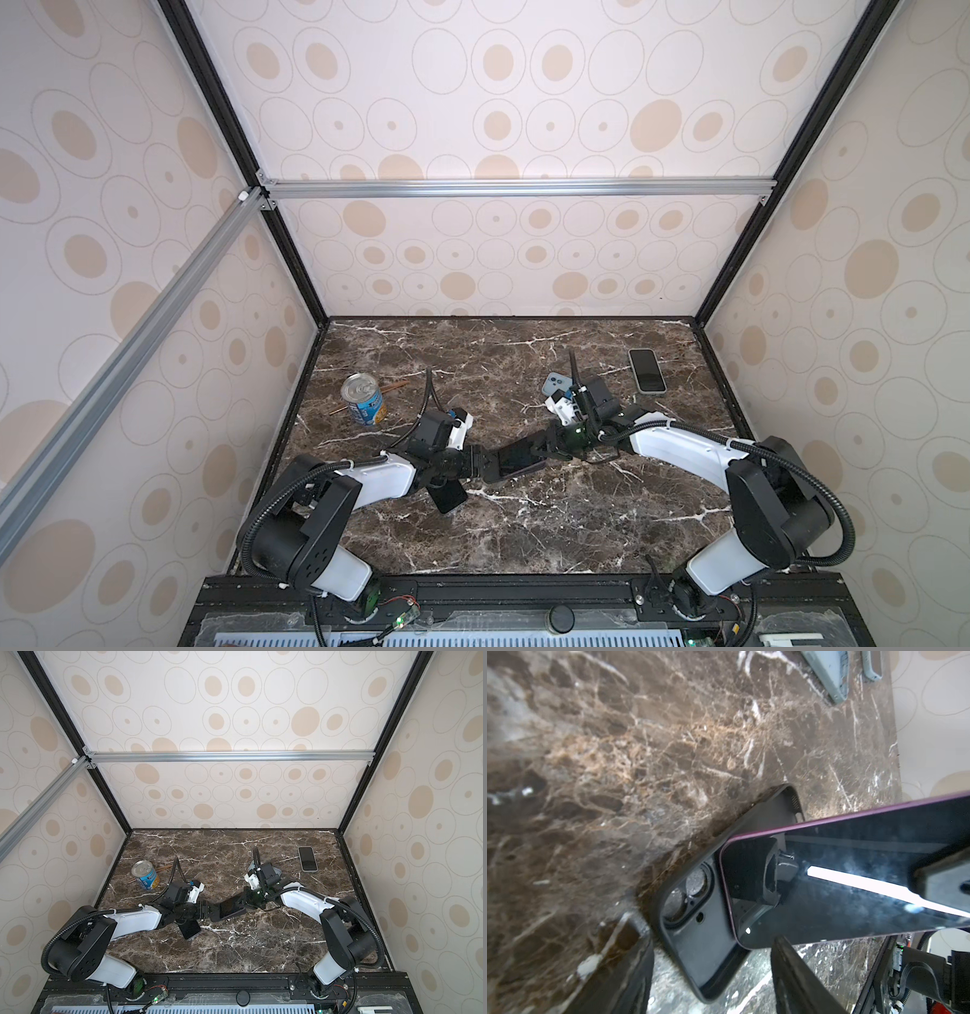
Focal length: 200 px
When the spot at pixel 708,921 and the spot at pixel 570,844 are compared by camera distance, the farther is the spot at pixel 708,921.
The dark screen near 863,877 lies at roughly 12.0 cm from the camera.
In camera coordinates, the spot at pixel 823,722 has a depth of 24.6 cm.
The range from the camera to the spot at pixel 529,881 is 7.0 cm.
